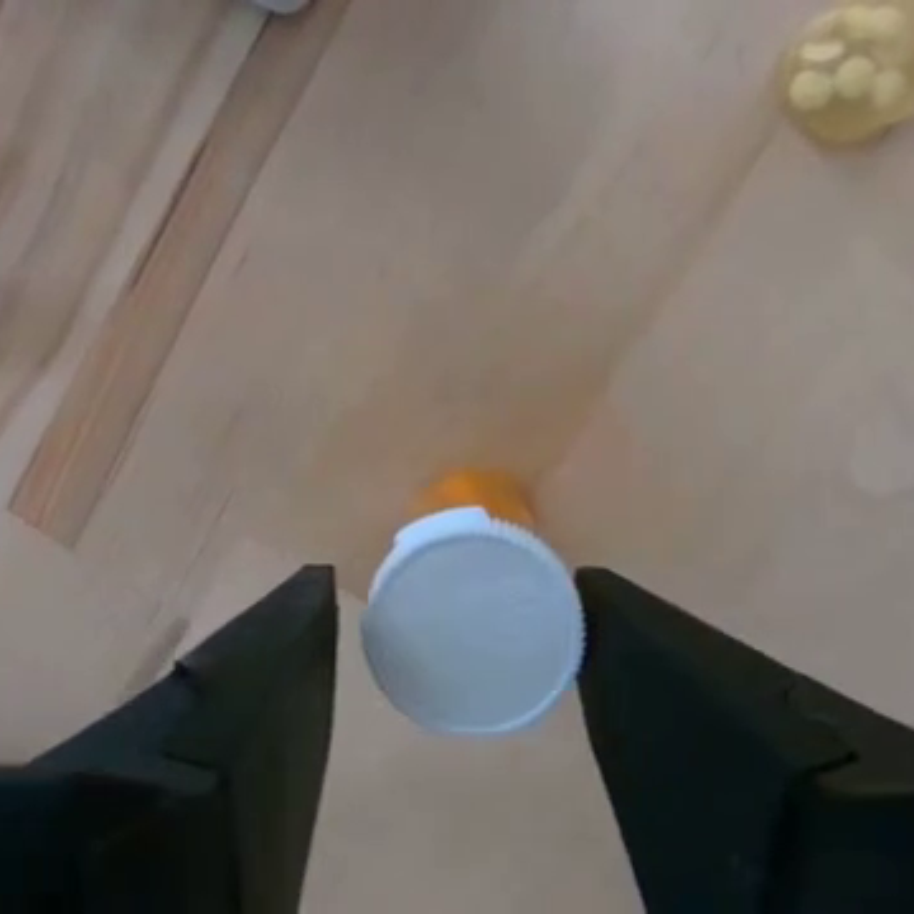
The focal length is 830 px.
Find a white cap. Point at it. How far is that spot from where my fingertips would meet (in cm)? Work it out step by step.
Where the fingertips would meet: at (470, 608), depth ≈ 11.0 cm
White cap: at (470, 625), depth ≈ 8.6 cm
Forward = object depth - fingertip depth = 8.6 - 11.0 = -2.4 cm
Right of the fingertips ≈ -0.2 cm
Down from the fingertips ≈ -0.2 cm
Straight-line distance = √(forward² + right² + down²) = √((-2.4)² + (-0.2)² + (-0.2)²) = 2.4 cm
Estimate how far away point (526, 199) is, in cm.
14.9
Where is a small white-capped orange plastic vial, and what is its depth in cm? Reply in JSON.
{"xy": [887, 59], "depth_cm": 13.8}
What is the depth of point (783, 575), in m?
0.156
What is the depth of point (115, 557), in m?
0.164
